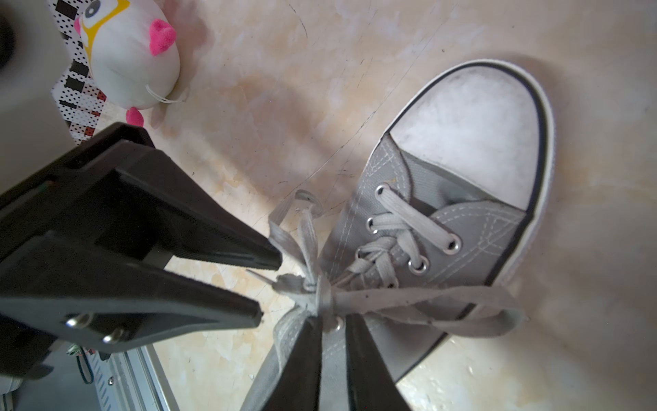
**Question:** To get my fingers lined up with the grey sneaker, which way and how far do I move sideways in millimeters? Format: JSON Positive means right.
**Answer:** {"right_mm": 46}

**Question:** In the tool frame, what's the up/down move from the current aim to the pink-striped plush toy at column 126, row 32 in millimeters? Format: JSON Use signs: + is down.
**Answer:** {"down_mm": -130}

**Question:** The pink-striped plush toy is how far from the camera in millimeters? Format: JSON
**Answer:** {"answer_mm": 248}

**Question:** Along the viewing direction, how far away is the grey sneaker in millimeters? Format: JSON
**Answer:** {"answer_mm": 106}

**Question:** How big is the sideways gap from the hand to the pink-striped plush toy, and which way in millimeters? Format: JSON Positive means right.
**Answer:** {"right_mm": -223}

